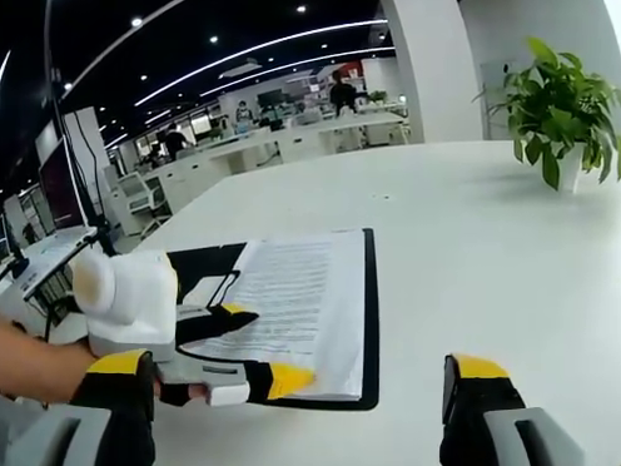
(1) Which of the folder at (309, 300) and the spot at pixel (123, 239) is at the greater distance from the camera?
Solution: The spot at pixel (123, 239)
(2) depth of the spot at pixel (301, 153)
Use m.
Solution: Approximately 2.426 metres
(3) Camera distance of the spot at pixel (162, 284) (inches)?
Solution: Approximately 5.7 inches
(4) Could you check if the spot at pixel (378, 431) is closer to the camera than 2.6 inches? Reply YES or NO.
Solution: NO
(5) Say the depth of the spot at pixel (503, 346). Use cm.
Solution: Approximately 19.2 centimetres
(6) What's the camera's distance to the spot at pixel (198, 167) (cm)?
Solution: Approximately 252.2 centimetres
